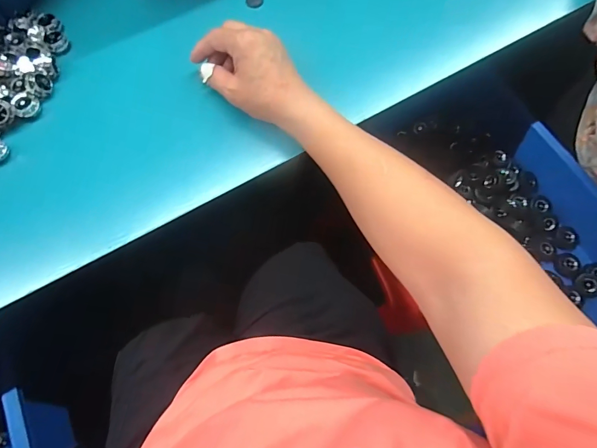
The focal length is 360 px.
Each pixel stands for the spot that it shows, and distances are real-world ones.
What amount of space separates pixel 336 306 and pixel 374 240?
16.7 centimetres

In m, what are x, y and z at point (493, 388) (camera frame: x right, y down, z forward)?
(0.112, 0.095, 0.225)

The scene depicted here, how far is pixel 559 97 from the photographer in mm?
618

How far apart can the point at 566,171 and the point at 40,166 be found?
77.4 centimetres

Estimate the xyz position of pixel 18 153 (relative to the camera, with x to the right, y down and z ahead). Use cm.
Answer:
(-30.0, -7.6, 35.1)

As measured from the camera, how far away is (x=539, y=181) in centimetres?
67.4

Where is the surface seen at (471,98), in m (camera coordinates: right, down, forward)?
(0.297, -0.222, 0.639)

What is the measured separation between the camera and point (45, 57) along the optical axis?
13.80 inches

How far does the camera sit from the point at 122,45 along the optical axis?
0.401m

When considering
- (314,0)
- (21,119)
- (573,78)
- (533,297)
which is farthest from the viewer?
(573,78)

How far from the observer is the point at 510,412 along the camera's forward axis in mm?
214

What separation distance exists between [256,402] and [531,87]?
25.31 inches

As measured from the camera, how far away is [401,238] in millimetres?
297

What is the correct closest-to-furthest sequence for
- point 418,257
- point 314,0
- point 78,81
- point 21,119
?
1. point 418,257
2. point 21,119
3. point 78,81
4. point 314,0

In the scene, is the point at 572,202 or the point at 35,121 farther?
the point at 572,202

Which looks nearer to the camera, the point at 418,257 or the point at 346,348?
the point at 418,257

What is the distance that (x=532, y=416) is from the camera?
20.4 cm

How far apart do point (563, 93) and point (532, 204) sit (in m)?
0.188

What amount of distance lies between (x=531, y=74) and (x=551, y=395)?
58.1cm

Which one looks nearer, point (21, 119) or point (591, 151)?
point (21, 119)

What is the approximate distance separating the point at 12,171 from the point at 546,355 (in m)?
0.482

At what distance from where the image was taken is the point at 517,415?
210 mm

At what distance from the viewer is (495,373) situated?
22.5cm
